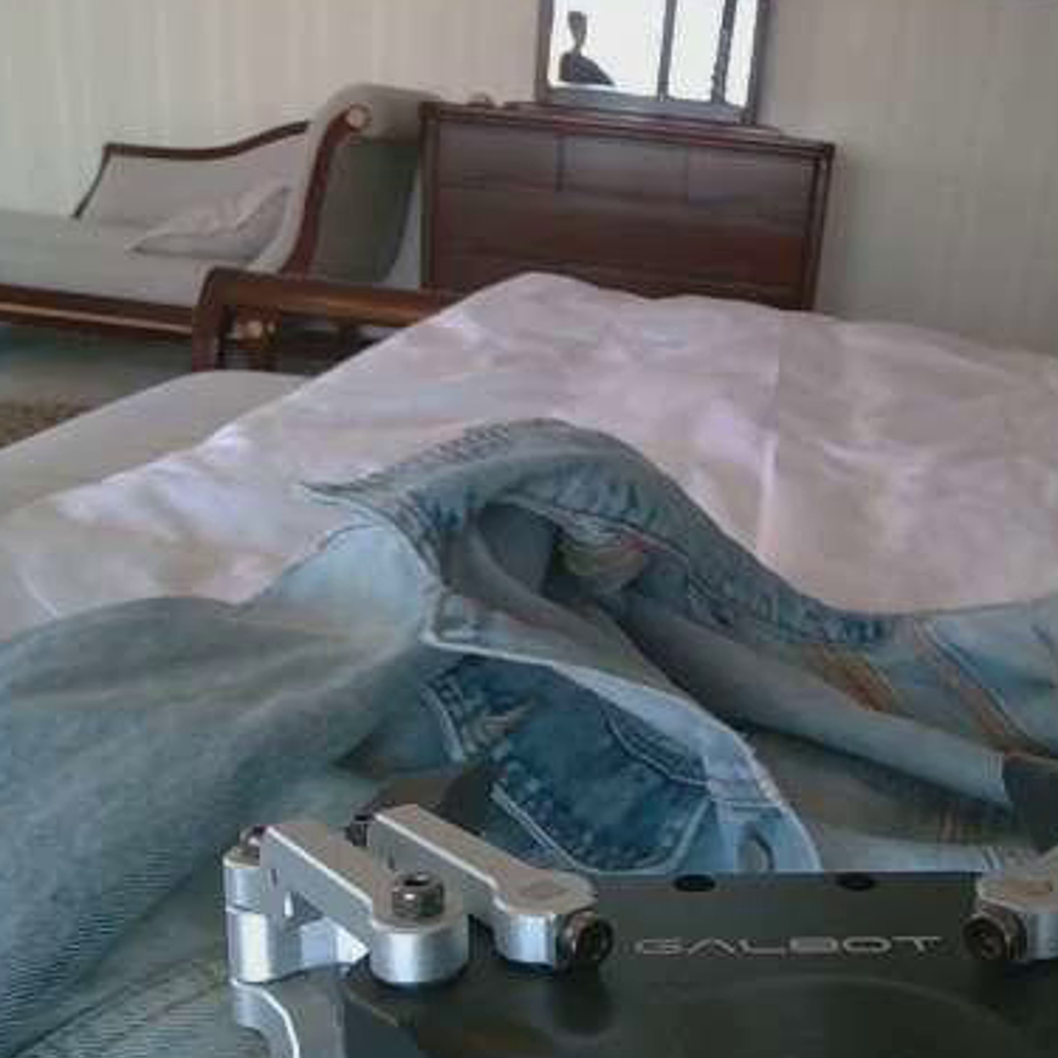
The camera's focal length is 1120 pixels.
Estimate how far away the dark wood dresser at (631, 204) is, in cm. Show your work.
Actual size: about 113.0 cm
Edge pixels: (423, 196), (821, 213)
Size in the image = sqrt((821 - 423)^2 + (213 - 196)^2) = 398 px
Distance from the camera = focal length * actual size / size in the image = 1120 * 113.0 / 398 = 318.0 cm
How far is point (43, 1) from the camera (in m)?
3.504
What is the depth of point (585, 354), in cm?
130.7
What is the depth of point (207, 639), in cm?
37.6
